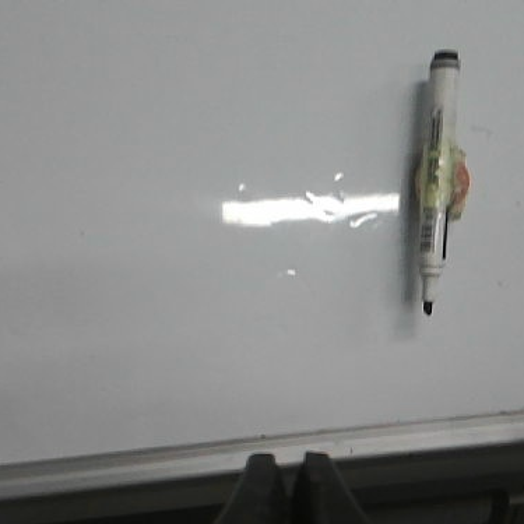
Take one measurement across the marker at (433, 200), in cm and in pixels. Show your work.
Actual size ≈ 13.2 cm
Edges: (425, 312), (446, 51)
Size in pixels = √((446 − 425)² + (312 − 51)²) = 262 px
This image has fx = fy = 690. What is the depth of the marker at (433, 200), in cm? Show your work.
Depth = focal length × actual size / size in pixels = 690 × 13.2 / 262 = 34.8 cm
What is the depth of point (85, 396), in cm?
36.4
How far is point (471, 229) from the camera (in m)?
0.382
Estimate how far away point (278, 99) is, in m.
0.358
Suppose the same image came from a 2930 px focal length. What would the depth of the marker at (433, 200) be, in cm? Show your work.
Depth = focal length × actual size / size in pixels = 2930 × 13.2 / 262 = 147.6 cm
